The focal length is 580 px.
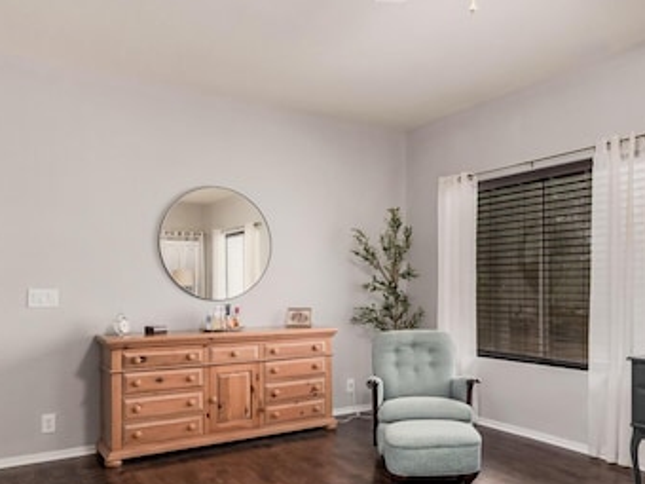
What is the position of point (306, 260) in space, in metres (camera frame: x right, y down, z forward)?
(-0.12, 0.18, 5.36)

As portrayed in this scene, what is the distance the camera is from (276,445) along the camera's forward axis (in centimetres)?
443

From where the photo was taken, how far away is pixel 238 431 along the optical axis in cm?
443

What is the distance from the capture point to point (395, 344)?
13.2ft

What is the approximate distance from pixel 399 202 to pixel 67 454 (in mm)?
3605

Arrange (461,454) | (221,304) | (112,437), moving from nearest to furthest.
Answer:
1. (461,454)
2. (112,437)
3. (221,304)

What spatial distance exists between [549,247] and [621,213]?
2.50 feet

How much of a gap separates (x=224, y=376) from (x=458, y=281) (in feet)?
7.15

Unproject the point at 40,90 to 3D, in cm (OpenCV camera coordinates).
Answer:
(-193, -104, 437)

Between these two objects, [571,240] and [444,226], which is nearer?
[571,240]

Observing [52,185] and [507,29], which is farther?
[52,185]

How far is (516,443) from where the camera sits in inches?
168

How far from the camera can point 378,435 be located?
145 inches

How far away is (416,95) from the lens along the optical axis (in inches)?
191

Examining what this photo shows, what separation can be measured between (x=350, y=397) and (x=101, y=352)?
2.23 m

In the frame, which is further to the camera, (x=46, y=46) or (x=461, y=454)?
(x=46, y=46)

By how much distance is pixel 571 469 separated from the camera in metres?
3.58

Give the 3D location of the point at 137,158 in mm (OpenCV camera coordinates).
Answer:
(-1382, -620, 4677)

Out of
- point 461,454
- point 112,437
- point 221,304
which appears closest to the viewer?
point 461,454

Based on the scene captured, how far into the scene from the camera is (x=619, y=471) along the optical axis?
349 centimetres

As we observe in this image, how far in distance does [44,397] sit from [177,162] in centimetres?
198

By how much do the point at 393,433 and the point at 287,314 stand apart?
2.01 m

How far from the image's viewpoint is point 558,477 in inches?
136
